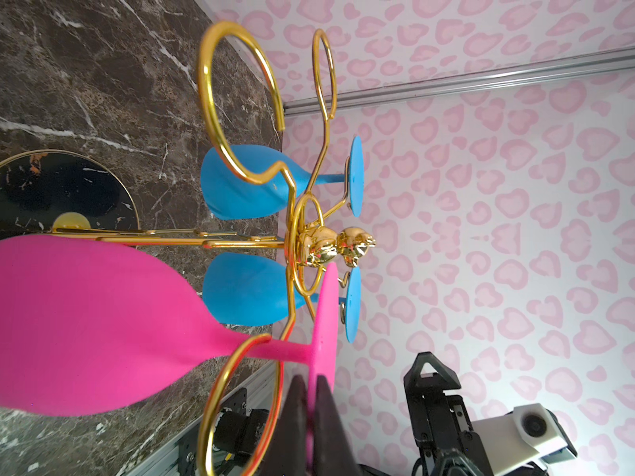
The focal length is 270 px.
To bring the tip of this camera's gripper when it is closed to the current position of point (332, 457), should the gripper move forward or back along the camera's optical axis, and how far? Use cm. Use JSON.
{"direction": "back", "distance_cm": 3.6}

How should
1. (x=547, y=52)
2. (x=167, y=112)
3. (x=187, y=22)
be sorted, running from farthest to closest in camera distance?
(x=547, y=52) > (x=187, y=22) > (x=167, y=112)

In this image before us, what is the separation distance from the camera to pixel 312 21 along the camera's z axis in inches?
21.70

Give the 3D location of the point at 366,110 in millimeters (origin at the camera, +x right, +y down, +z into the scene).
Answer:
(145, -357, 805)

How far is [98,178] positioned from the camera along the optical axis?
0.311m

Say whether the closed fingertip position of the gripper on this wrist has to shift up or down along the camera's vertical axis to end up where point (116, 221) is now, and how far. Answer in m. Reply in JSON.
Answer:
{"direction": "up", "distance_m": 0.070}

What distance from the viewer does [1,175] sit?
23.2 centimetres

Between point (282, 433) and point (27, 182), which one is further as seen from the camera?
point (27, 182)

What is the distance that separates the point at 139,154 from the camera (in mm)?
368

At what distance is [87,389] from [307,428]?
0.322ft

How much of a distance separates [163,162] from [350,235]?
0.347m

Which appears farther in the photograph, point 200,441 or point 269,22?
point 269,22

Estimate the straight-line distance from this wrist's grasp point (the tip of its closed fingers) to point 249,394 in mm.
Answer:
680

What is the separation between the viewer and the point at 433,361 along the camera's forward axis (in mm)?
313

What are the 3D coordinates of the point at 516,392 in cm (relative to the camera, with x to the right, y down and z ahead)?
(49.0, 35.5, 67.3)

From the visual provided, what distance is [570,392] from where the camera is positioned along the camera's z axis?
64.3 centimetres

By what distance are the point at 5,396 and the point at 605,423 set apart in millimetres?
988

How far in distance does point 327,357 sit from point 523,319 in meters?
0.776

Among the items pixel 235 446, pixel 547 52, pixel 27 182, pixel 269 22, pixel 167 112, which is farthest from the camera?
pixel 547 52

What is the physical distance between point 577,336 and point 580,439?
21.8 cm

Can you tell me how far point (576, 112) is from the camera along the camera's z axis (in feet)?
2.140

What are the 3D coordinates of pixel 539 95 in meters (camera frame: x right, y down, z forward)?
(0.545, -0.328, 0.674)

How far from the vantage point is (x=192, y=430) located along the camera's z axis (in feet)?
0.230

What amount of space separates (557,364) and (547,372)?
2.7 centimetres

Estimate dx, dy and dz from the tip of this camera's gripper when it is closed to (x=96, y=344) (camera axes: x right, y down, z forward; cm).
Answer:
(-8.6, -1.0, 0.9)

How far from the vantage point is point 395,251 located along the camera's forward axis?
77.3cm
